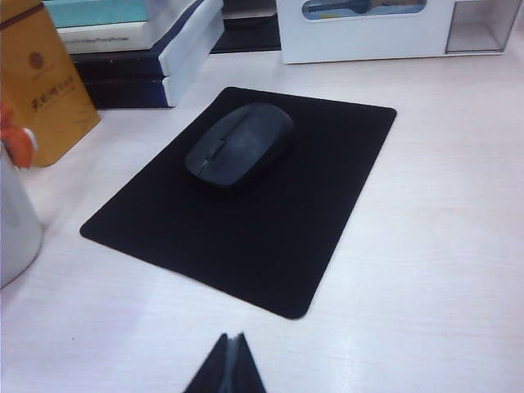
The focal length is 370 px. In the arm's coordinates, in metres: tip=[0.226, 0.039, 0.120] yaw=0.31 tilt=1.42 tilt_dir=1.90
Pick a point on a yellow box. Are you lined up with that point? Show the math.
Yellow box: at (41, 81)
Where the gripper would land, going straight down: below the picture
Gap right in the picture ~ -0.191 m
Gap up in the picture ~ 0.255 m
Picture right, in the arm's axes = (cos(yaw), sin(yaw)) = (cos(0.31), sin(0.31)) = (0.952, 0.305)
Picture up, in the arm's axes = (-sin(yaw), cos(yaw)) = (-0.305, 0.952)
Move = gap right * picture right + gap up * picture up = -0.191 * (0.952, 0.305) + 0.255 * (-0.305, 0.952) = (-0.260, 0.185) m
New position = tip + move = (0.226, 0.039) + (-0.260, 0.185) = (-0.034, 0.224) m
Distance to move = sqrt((-0.260)**2 + 0.185**2) = 0.319 m
Lined up (within 0.02 m)? 0.319 >= 0.02, so no
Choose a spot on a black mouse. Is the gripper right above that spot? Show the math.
Black mouse: at (239, 143)
Where the gripper would land, going straight down: below the picture
Gap right in the picture ~ -0.023 m
Gap up in the picture ~ 0.192 m
Picture right, in the arm's axes = (cos(yaw), sin(yaw)) = (cos(0.31), sin(0.31)) = (0.952, 0.305)
Picture up, in the arm's axes = (-sin(yaw), cos(yaw)) = (-0.305, 0.952)
Move = gap right * picture right + gap up * picture up = -0.023 * (0.952, 0.305) + 0.192 * (-0.305, 0.952) = (-0.080, 0.176) m
New position = tip + move = (0.226, 0.039) + (-0.080, 0.176) = (0.146, 0.215) m
Distance to move = sqrt((-0.080)**2 + 0.176**2) = 0.193 m
Lined up (within 0.02 m)? 0.193 >= 0.02, so no
